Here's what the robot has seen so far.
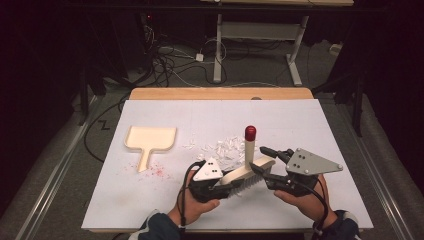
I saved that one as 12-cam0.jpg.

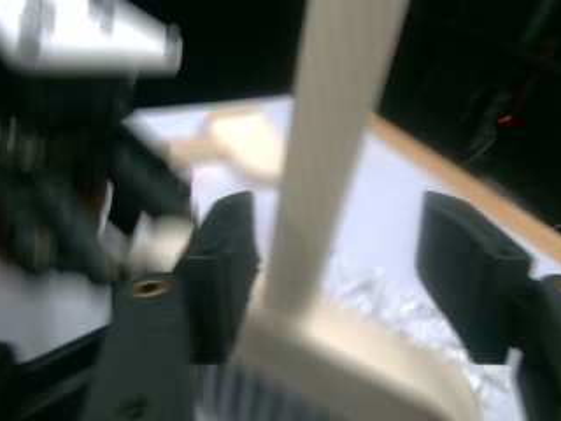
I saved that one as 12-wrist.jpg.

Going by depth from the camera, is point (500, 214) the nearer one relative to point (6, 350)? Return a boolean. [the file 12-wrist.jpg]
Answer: false
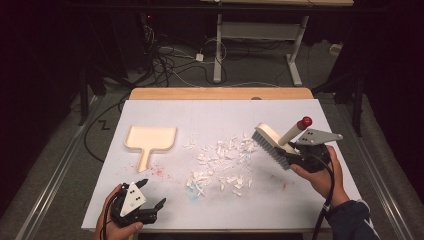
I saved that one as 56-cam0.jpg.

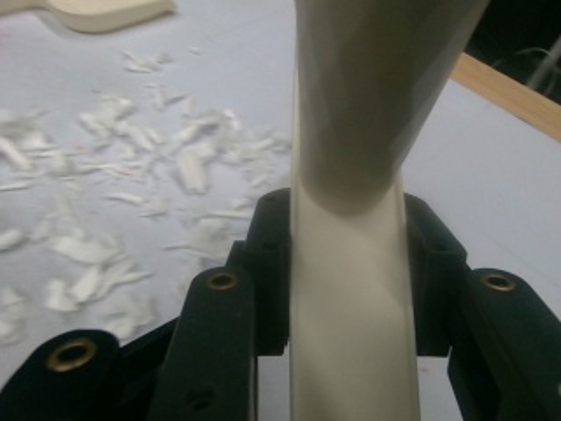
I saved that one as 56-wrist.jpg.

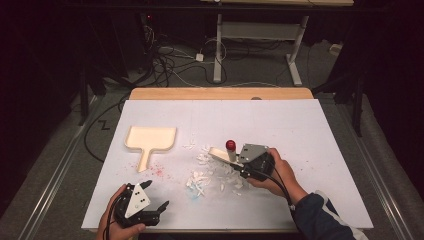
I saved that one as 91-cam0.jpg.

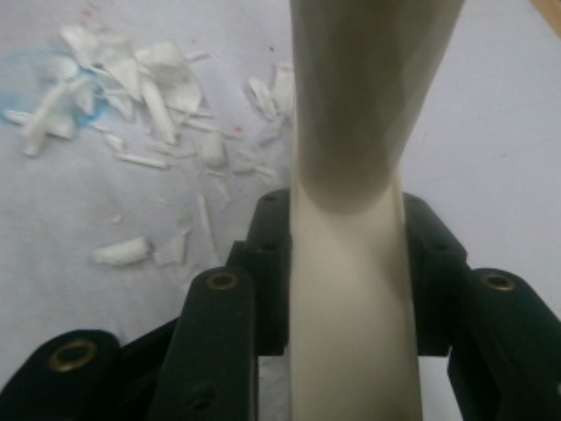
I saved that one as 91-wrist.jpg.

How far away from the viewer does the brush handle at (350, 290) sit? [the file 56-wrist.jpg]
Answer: That's 8.4 cm.
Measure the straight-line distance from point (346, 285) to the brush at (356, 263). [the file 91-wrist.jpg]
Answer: Approximately 0.6 cm.
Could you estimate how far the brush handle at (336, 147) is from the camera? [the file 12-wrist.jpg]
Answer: Approximately 8.1 cm.
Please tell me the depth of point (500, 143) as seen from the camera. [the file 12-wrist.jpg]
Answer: It's roughly 162.3 cm from the lens.
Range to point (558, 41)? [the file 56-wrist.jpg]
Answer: It's about 123.4 cm away.
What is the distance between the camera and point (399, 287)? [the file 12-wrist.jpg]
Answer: Its depth is about 34.6 cm.
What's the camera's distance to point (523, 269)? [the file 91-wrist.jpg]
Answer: Approximately 20.1 cm.
